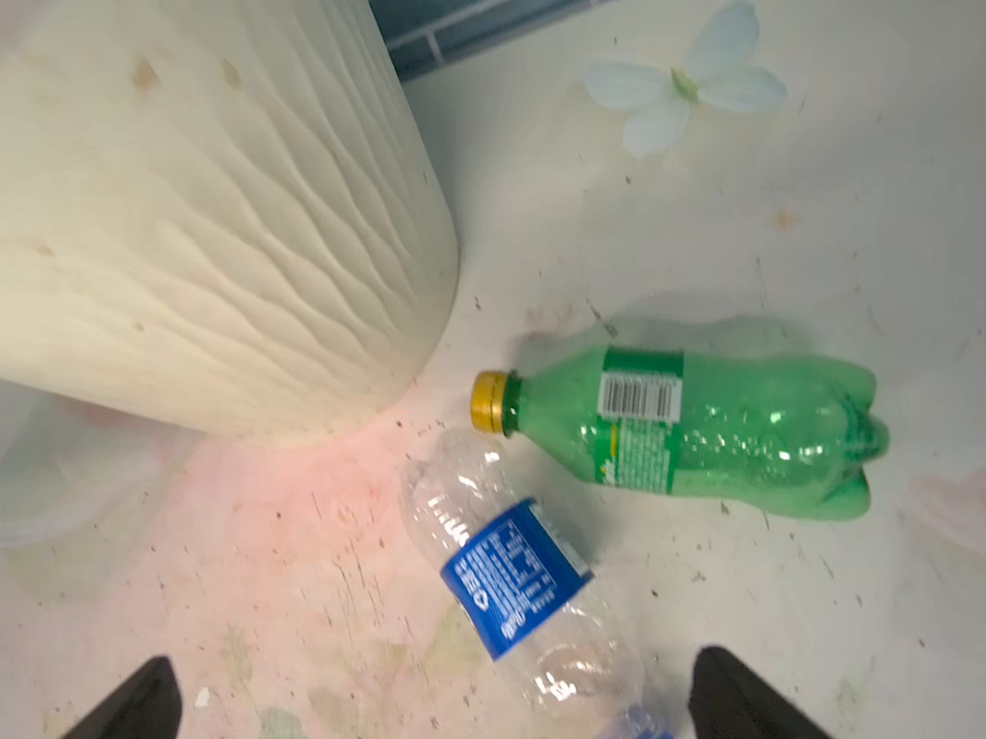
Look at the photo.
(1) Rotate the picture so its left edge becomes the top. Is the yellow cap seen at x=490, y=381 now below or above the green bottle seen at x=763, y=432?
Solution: above
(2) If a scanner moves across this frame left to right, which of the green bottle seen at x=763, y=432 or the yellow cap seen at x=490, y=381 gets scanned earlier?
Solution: the yellow cap
